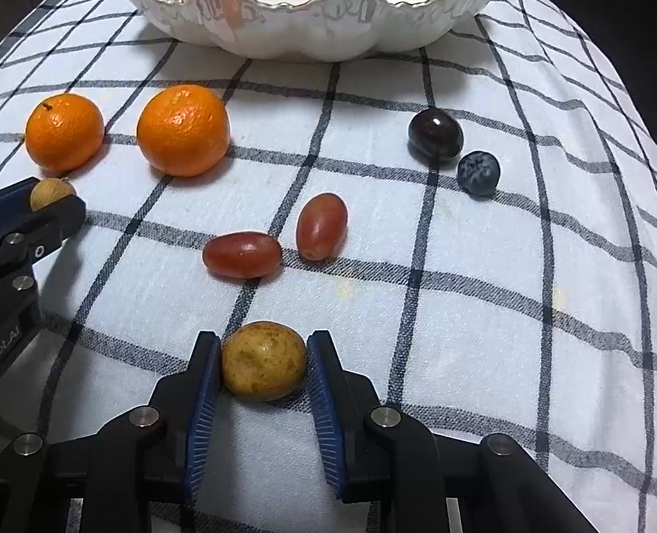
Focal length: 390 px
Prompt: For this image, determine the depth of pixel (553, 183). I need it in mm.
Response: Pixel (553, 183) sits 183 millimeters from the camera.

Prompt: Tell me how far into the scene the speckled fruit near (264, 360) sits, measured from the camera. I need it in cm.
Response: In camera coordinates, the speckled fruit near (264, 360) has a depth of 11.0 centimeters.

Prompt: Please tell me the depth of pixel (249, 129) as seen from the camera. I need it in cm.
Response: Measured from the camera, pixel (249, 129) is 19.5 centimeters away.

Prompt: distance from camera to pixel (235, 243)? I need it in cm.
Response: From where the picture was taken, pixel (235, 243) is about 14.4 centimeters away.

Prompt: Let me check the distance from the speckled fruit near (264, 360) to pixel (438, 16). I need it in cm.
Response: The real-world distance between the speckled fruit near (264, 360) and pixel (438, 16) is approximately 18.6 centimeters.

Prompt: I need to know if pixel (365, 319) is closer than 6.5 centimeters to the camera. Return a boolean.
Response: false

